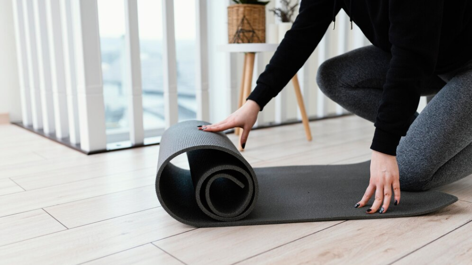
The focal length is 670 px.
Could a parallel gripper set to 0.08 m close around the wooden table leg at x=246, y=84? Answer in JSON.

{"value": true}

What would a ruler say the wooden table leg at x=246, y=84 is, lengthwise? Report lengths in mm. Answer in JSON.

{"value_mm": 434}

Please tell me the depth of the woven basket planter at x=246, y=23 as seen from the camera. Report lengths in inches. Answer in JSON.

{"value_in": 113.9}

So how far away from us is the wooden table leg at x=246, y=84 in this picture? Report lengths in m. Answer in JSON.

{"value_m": 2.959}

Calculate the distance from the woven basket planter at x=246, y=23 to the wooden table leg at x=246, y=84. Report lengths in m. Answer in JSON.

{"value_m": 0.263}

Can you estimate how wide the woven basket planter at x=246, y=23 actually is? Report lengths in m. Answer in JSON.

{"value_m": 0.165}

